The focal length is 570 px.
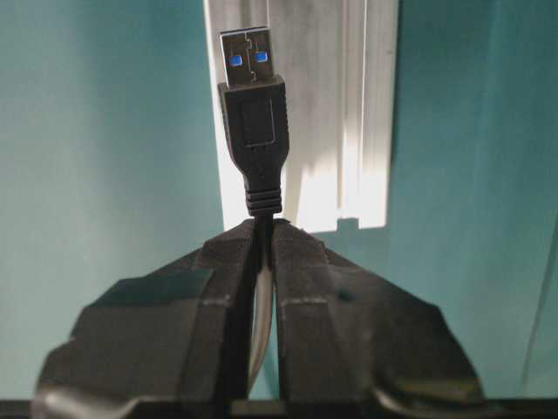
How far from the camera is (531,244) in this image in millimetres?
251

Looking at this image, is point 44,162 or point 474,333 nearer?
point 44,162

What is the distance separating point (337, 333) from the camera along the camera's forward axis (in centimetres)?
7.6

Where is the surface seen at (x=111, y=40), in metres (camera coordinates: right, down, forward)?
(-0.057, -0.061, 0.196)

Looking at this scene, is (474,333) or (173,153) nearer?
(173,153)

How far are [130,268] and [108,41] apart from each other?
3.63 inches

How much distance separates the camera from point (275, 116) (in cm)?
15.1

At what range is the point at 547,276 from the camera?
0.260m

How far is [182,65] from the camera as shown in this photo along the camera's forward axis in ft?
0.662

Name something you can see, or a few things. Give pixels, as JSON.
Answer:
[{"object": "thin black USB cable", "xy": [255, 131]}]

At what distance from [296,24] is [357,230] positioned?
94 millimetres

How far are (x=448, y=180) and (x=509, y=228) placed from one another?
39 millimetres

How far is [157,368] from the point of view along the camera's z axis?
66mm

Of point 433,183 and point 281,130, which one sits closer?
point 281,130

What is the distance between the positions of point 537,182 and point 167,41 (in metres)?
0.159

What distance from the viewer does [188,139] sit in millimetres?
214

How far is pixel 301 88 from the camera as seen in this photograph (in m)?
0.188

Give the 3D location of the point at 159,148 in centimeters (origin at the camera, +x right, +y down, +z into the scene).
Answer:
(-4.4, -2.6, 21.5)
